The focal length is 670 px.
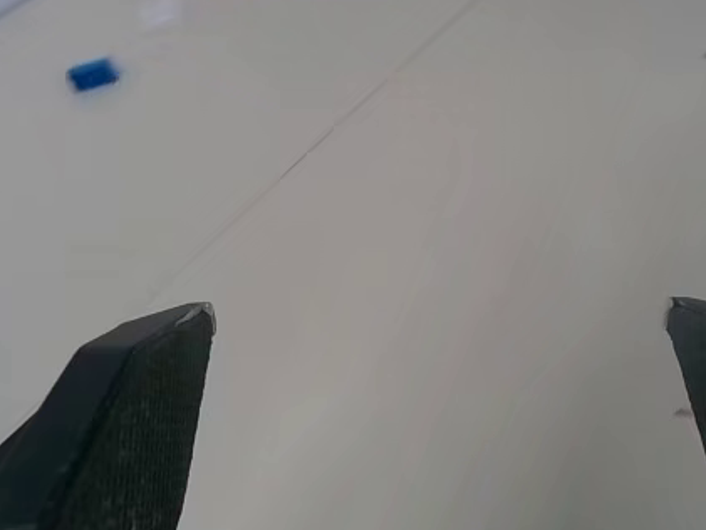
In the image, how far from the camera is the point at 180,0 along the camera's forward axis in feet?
1.68

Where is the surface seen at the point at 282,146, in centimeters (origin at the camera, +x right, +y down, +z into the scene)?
(-3.9, -6.5, 37.0)

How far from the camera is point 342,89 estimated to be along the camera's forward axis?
1.278 feet

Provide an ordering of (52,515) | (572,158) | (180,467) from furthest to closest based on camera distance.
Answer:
(572,158) > (180,467) > (52,515)

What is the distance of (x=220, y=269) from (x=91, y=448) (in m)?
0.26

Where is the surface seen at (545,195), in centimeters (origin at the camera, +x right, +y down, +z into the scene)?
(8.8, -3.2, 29.9)

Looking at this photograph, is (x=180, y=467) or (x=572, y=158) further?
(x=572, y=158)

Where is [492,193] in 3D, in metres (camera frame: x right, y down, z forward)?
(0.065, -0.033, 0.308)

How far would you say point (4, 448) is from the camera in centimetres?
6.5

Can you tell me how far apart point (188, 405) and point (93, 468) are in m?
0.03

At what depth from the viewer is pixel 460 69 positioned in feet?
1.23

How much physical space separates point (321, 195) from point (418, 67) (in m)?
0.11

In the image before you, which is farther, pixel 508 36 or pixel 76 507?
pixel 508 36

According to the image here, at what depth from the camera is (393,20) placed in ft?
1.39

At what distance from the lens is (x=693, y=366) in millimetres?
93

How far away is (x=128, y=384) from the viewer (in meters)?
0.07

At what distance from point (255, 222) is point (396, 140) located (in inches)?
3.36

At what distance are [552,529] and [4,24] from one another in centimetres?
58.2

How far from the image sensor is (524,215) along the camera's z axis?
0.29 m

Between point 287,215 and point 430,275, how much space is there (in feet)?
0.28

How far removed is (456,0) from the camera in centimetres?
42.3

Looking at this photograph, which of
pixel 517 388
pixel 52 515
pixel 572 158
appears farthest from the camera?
pixel 572 158

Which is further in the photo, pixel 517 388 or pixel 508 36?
pixel 508 36
